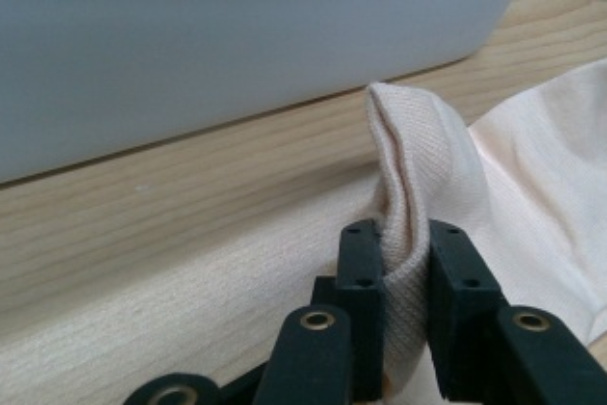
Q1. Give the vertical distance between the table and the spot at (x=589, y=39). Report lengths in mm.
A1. It's 0 millimeters up.

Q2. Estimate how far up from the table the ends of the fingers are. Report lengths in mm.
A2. The tips are 21 millimeters up.

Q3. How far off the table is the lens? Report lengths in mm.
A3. The camera is at 117 millimeters.

